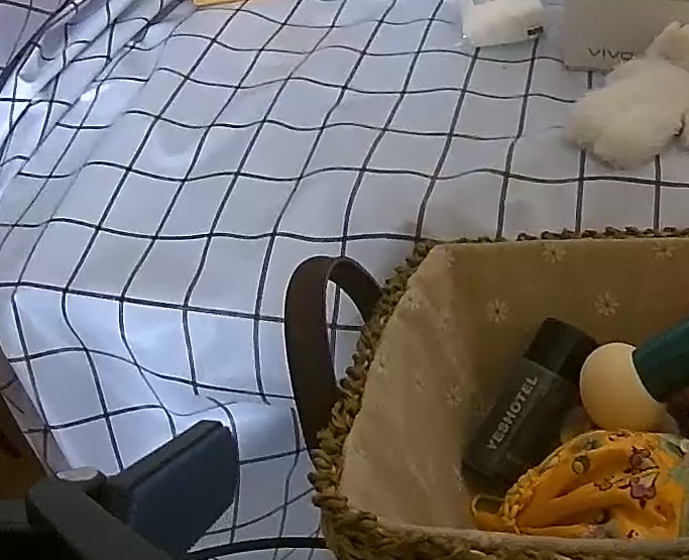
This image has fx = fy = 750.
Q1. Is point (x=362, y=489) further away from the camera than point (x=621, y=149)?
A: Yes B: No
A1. B

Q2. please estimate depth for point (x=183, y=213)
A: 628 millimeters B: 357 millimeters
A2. B

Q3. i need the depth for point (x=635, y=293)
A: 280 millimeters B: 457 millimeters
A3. A

